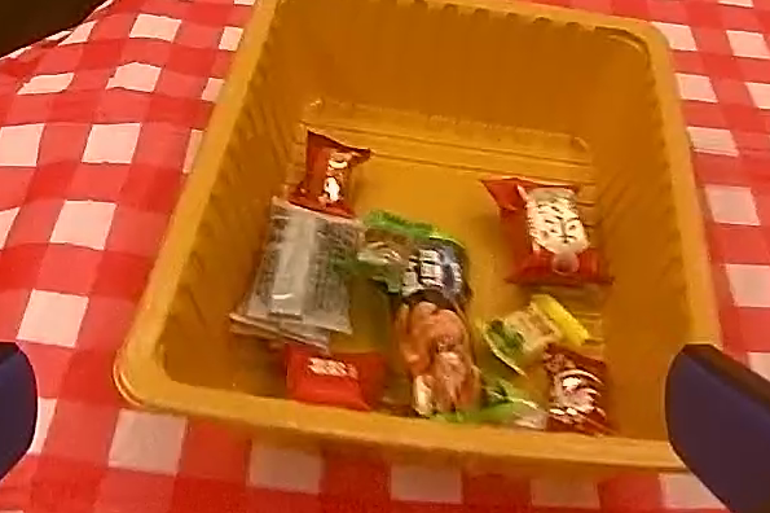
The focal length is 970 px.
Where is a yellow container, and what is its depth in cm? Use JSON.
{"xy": [460, 90], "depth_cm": 52.6}
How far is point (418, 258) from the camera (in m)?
0.43
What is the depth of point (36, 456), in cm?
35.6
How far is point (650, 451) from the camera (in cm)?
30.6
